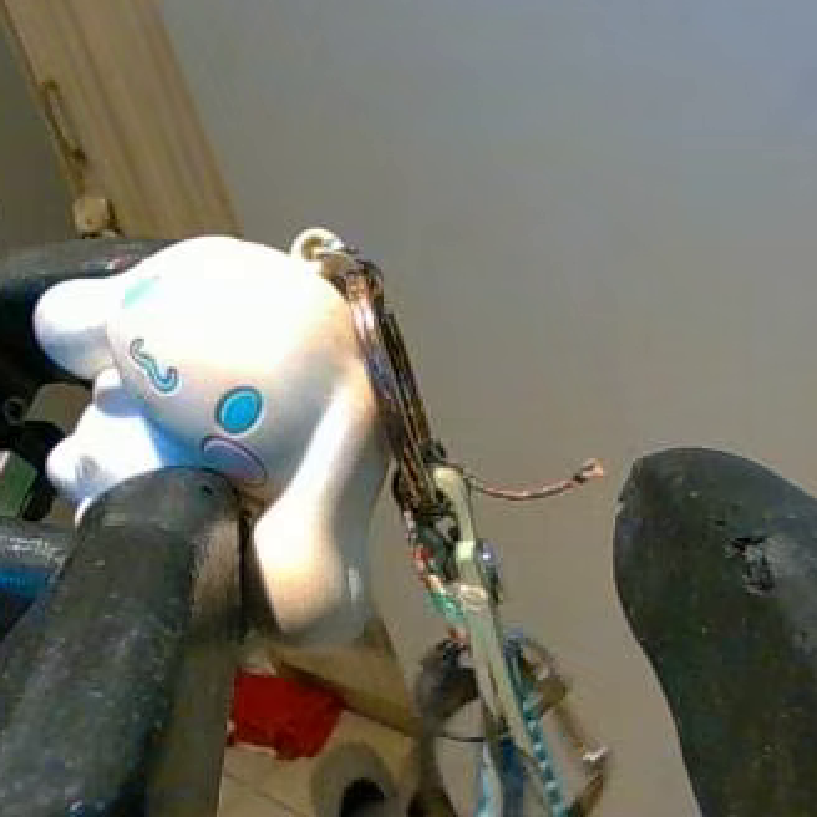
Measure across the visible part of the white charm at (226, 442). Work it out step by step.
True span ~ 4.1 cm
Edges: (49, 458), (377, 430)
Span in the image = sqrt((377 - 49)**2 + (458 - 430)**2) = 329 px
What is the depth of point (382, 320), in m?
0.118
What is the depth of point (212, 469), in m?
0.112
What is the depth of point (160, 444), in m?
0.115
